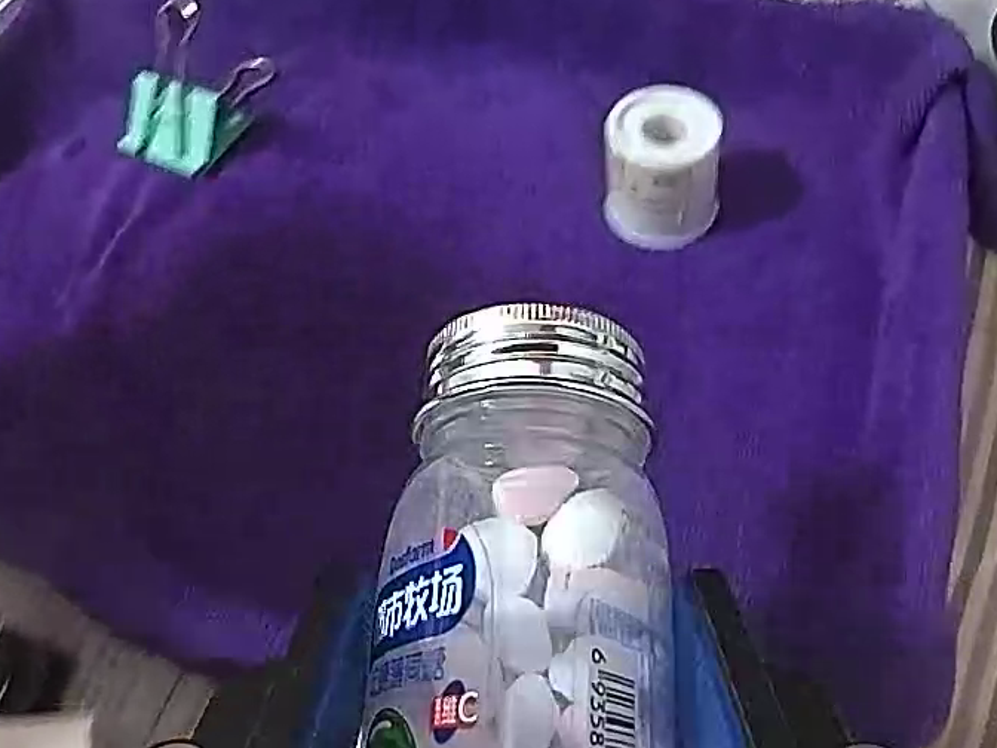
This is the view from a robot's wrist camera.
Query: Let me know whether the small white tape roll at (663, 138) exceeds 5 cm in width.
Result: no
Query: Tell me how long the small white tape roll at (663, 138) is, end to end. I need it in cm.
Result: It measures roughly 4.2 cm.
Query: Depth of the small white tape roll at (663, 138) from the viewer in cm?
Result: It's roughly 22.1 cm from the lens.
